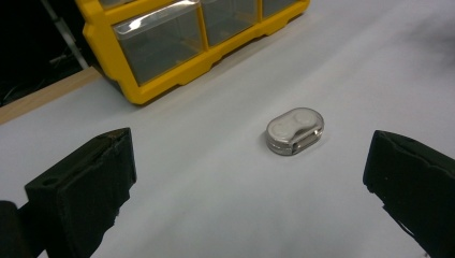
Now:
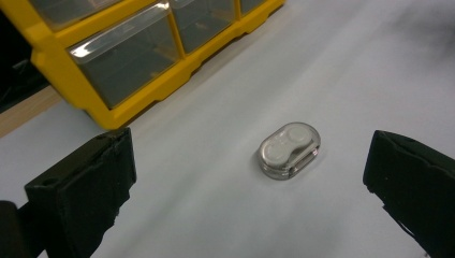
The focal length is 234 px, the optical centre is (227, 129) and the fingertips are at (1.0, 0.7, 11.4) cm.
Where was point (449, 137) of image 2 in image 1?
[448, 133]
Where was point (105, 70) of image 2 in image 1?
[138, 54]
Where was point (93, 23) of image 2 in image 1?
[136, 6]
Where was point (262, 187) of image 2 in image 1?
[266, 161]
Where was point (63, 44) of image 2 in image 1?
[110, 21]
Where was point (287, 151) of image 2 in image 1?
[292, 130]
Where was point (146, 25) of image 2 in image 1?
[179, 14]
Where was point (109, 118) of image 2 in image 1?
[137, 93]
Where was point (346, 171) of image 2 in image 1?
[347, 154]
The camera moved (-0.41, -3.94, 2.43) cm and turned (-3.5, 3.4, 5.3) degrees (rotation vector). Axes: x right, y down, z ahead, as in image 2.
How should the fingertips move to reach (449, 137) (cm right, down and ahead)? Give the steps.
In image 1: (448, 133)
Lens distortion: small
With the camera's turn undone = (448, 133) rotated by (3.5, -3.4, -5.3) degrees = (423, 100)
Shift in y = 100 - 137 = -37 px
Pixels from centre = 100 - 129 = -29 px
Depth = (focal length * move down - pixels from centre * move ahead) / shift = (234 * (-3.94) - (-29) * 2.43) / (-37) = (-921.96 - (-70.47)) / (-37) = -851.49 / (-37) = 23.0 cm
Right of the camera: about 22.0 cm
Down from the camera: about 0.8 cm
From the fingertips = (right, down, depth) - fingertips = (22.0, 0.8, 23.0) - (1.0, 0.7, 11.4) = (21.0, 0.1, 11.6) cm
Between the fingers? no
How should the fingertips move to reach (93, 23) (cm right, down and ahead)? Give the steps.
In image 1: (136, 6)
Lens distortion: small
With the camera's turn undone = (136, 6) rotated by (3.5, -3.4, -5.3) degrees = (104, -6)
Shift in y = -6 - 23 = -29 px
Pixels from centre = -6 - 129 = -135 px
Depth = (focal length * move down - pixels from centre * move ahead) / shift = (234 * (-3.94) - (-135) * 2.43) / (-29) = (-921.96 - (-328.05)) / (-29) = -593.91 / (-29) = 20.5 cm
Right of the camera: about -11.9 cm
Down from the camera: about -9.4 cm
From the fingertips = (right, down, depth) - fingertips = (-11.9, -9.4, 20.5) - (1.0, 0.7, 11.4) = (-12.9, -10.1, 9.1) cm
Between the fingers? no
